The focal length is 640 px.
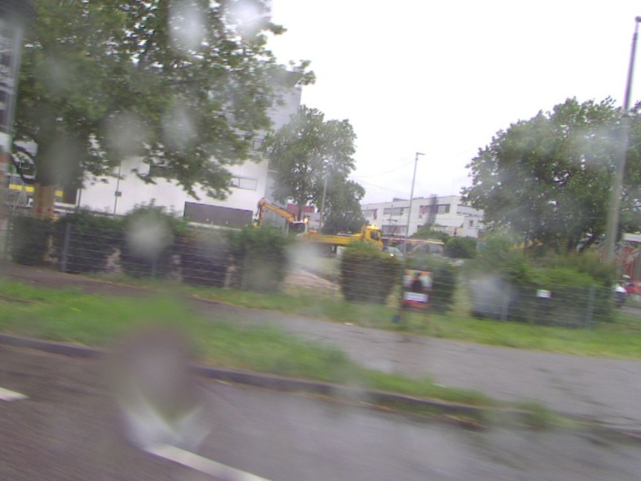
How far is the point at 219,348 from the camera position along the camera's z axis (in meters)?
7.89

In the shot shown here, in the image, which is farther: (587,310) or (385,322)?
(587,310)

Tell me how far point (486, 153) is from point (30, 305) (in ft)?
242

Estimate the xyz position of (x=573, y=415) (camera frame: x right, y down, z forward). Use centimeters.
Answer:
(303, 206, 836)

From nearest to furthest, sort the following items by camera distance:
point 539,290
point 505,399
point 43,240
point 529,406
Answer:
point 529,406 → point 505,399 → point 43,240 → point 539,290

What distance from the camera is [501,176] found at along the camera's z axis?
254 feet

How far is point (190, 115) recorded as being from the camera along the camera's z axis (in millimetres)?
19372

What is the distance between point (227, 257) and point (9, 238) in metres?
6.57

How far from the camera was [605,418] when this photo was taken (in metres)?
8.68

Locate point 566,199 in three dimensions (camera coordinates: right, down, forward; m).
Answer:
(25.48, -4.13, 72.17)

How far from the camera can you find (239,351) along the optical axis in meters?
7.64

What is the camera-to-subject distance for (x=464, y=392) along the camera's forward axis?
25.9 feet

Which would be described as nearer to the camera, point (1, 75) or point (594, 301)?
point (1, 75)

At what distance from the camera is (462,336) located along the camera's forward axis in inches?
546

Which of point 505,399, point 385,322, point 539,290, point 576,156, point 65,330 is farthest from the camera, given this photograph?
point 576,156

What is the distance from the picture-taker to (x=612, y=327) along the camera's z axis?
21.6 m

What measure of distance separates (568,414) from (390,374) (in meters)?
2.14

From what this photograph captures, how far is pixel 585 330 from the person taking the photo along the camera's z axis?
19.1 meters

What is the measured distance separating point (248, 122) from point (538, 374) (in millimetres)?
15389

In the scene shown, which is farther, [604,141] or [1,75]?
[604,141]

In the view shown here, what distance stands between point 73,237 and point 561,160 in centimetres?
6703

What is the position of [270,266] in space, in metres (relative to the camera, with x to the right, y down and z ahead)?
(-1.44, 0.69, 17.83)

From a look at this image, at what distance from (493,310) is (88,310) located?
13.6 metres
